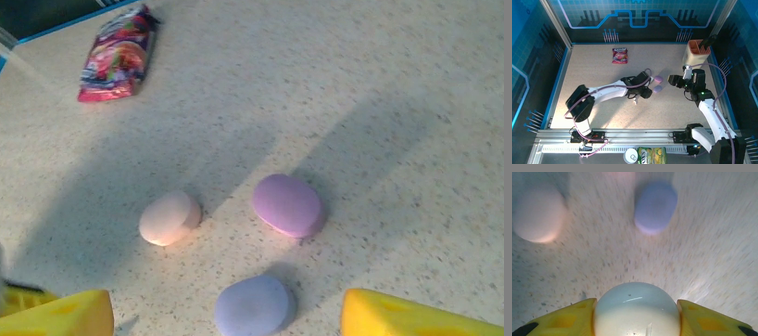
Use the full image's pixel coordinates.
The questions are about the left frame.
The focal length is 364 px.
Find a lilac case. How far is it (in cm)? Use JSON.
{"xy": [252, 307], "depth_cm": 25.5}
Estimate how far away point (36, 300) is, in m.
0.237
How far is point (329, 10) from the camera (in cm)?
37.8
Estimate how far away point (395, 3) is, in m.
0.340
